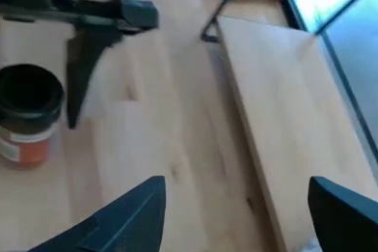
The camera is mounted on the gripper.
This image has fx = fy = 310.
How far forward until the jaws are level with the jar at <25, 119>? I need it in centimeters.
10.1 cm
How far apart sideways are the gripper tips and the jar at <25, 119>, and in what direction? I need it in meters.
left 0.132 m
